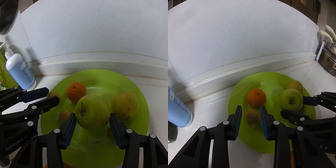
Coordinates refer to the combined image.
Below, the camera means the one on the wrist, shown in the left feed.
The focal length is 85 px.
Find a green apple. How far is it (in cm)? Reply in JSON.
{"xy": [93, 112], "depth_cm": 9.5}
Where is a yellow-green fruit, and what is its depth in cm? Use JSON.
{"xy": [124, 105], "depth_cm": 11.6}
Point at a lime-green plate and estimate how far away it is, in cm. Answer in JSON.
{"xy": [128, 85], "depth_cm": 17.7}
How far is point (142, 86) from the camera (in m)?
0.193
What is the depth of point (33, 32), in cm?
14.6
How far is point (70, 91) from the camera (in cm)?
16.1
